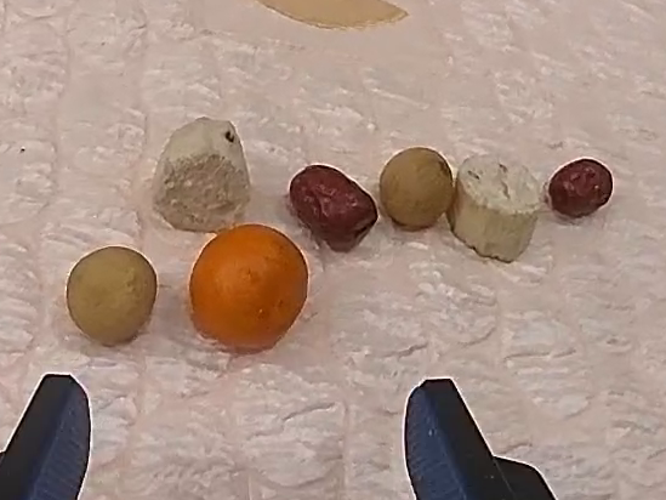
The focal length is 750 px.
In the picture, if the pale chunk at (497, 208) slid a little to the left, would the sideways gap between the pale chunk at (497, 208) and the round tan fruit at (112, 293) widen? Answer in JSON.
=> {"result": "no"}
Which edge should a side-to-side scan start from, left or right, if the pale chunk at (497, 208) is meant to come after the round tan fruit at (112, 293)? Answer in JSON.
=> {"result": "left"}
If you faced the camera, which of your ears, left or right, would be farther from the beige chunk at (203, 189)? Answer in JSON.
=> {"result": "left"}
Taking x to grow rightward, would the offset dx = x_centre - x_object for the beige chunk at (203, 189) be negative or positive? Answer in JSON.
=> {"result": "positive"}
